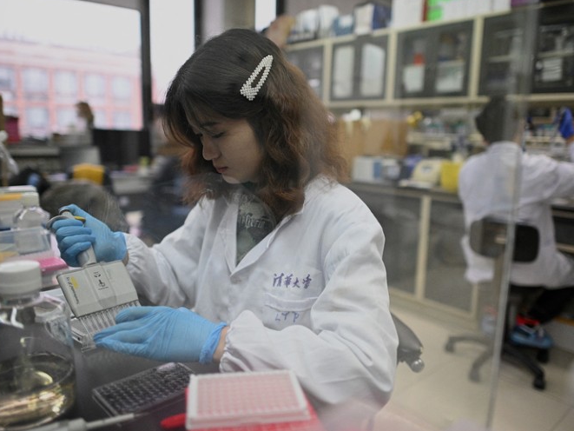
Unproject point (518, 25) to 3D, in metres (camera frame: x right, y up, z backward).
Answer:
(1.42, 1.16, -2.57)

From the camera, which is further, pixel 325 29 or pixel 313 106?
pixel 325 29

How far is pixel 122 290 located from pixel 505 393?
2.19 meters

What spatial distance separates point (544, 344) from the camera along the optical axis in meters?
2.43

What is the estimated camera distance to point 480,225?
8.04 feet

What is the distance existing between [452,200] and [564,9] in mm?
1300

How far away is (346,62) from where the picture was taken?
3591 mm

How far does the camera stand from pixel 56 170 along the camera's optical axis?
122 centimetres

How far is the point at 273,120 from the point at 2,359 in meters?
0.45

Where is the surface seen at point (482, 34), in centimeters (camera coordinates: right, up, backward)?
(134, 124, -287)

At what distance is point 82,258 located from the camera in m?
0.61

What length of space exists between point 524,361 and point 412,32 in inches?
94.7

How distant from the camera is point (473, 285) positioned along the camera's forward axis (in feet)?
9.12

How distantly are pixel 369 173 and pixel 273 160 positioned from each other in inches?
111

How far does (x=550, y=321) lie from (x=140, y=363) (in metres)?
2.76

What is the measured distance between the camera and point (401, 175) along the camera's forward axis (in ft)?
10.8

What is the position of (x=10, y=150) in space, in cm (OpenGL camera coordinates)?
(-82, 19, -127)

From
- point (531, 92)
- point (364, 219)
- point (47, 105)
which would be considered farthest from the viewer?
point (531, 92)

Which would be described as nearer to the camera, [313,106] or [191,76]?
[191,76]

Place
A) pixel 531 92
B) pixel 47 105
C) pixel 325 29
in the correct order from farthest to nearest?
pixel 325 29 > pixel 531 92 > pixel 47 105

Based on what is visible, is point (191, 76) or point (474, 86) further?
point (474, 86)

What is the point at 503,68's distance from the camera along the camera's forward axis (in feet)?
9.12

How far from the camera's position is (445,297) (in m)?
2.94
